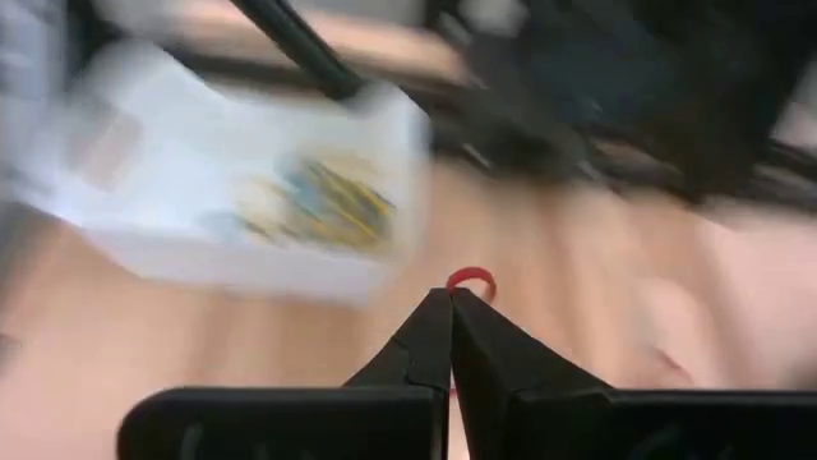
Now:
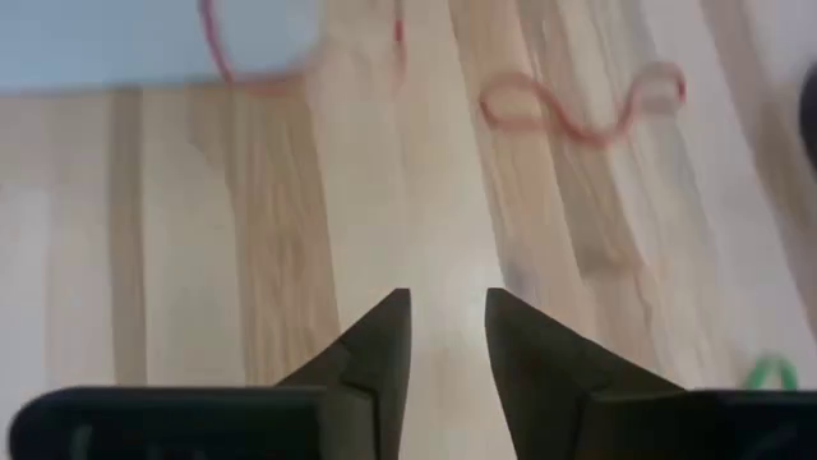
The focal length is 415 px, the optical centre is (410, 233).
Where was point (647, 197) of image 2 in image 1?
out of view
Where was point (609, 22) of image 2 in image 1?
[635, 310]
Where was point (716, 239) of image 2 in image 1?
out of view
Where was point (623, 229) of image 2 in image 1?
out of view
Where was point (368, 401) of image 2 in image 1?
on the gripper
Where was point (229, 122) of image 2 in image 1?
[311, 336]
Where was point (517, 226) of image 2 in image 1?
out of view
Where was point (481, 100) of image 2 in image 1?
hidden
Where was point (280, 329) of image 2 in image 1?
out of view
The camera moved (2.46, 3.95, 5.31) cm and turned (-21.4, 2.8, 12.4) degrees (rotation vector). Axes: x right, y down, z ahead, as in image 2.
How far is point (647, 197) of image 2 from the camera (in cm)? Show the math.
Same point in image 1: out of view, so can't triangulate
Depth by eye ≈ 24.2 cm
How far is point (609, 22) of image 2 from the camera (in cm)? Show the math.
Same point in image 1: (635, 310)
Lens distortion: small
Without the rotation = (635, 310) rotated by (21.4, -2.8, -12.4) degrees = (608, 106)
Shift in y = 106 - 22 = 84 px
Pixels from centre = 106 - 233 = -127 px
Depth = (focal length * move down - pixels from centre * move ahead) / shift = (415 * 3.95 - (-127) * 5.31) / 84 = (1639.25 - (-674.37)) / 84 = 2313.62 / 84 = 27.5 cm
